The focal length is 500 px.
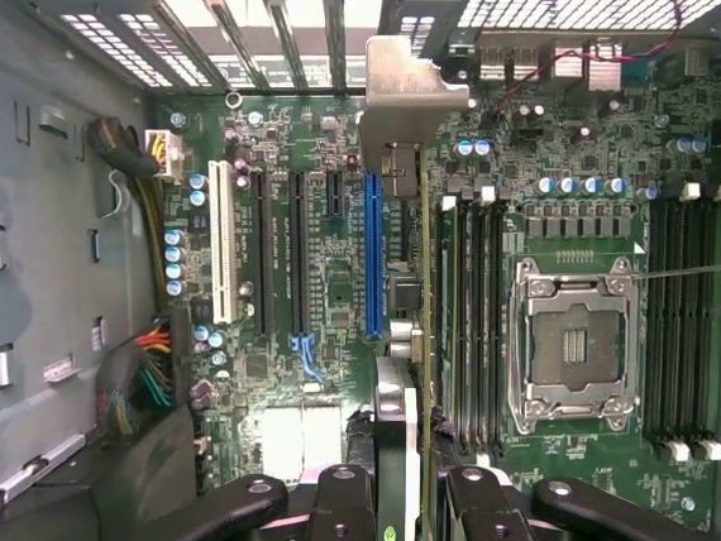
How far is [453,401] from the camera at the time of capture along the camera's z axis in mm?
282

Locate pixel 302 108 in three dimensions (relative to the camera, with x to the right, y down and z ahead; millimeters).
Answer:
(-31, -89, 276)

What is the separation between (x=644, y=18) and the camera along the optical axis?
0.23m

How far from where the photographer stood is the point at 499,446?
0.913ft

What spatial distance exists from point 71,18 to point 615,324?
0.972 ft

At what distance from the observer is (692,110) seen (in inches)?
11.01

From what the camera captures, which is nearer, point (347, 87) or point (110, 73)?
point (110, 73)

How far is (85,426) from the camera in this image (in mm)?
205

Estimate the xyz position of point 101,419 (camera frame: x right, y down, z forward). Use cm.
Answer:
(-11.0, 6.3, 21.2)

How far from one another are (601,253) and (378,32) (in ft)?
0.58

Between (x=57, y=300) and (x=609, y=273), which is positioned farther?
(x=609, y=273)

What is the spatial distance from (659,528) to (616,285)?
0.22 meters

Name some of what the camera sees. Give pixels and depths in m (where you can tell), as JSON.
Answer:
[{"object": "gpu", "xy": [410, 354]}, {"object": "open CPU socket", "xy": [573, 345], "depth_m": 0.282}, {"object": "green motherboard", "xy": [287, 354], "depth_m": 0.282}]

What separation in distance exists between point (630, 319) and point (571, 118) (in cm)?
12.0

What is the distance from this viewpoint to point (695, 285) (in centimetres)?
28.2

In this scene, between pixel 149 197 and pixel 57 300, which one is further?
pixel 149 197

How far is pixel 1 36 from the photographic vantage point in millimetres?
165

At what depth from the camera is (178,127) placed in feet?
0.90
